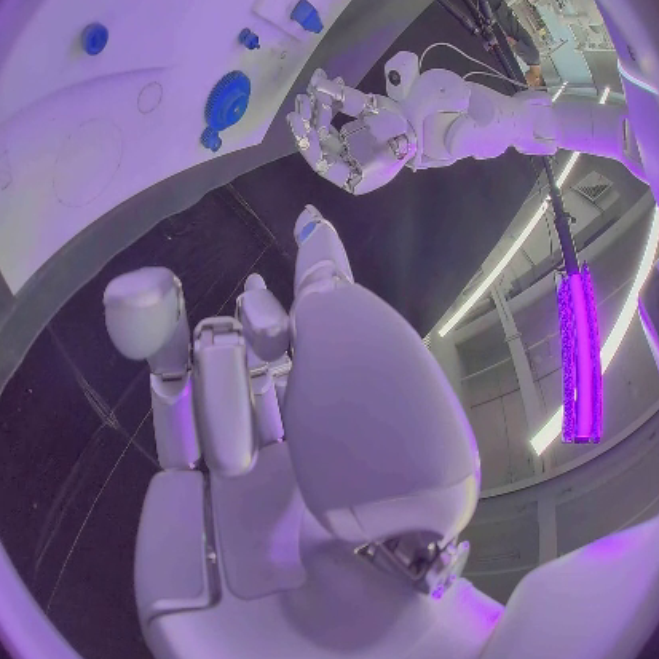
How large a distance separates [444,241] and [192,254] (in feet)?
4.187

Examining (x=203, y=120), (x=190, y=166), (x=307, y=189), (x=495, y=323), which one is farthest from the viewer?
(x=495, y=323)

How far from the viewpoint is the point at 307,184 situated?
966mm

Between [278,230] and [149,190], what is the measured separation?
3.169 ft

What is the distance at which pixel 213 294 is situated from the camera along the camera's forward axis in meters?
0.779

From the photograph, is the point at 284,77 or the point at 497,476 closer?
the point at 284,77

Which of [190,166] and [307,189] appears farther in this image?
[307,189]

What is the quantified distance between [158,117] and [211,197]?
2.641 ft

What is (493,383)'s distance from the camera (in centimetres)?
238.8

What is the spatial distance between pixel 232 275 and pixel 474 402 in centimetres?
312.3

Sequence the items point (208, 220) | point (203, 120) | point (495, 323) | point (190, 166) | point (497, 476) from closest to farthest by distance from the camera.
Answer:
point (203, 120) < point (190, 166) < point (208, 220) < point (497, 476) < point (495, 323)

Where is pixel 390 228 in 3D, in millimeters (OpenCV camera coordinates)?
(332, -432, 1090)

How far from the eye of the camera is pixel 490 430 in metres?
2.234

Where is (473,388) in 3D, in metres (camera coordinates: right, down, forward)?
(2.001, 0.689, 2.607)

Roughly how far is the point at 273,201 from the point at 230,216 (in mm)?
245

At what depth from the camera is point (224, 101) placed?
0.155 meters

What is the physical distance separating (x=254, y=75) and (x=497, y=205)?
54.75 inches

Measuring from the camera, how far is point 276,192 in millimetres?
971

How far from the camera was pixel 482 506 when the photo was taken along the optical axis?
1.229 metres

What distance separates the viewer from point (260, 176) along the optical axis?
3.010 ft

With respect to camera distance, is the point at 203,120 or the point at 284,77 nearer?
the point at 203,120

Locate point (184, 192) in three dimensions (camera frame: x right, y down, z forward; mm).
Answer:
(-206, -153, 237)

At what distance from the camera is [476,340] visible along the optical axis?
107.59 inches
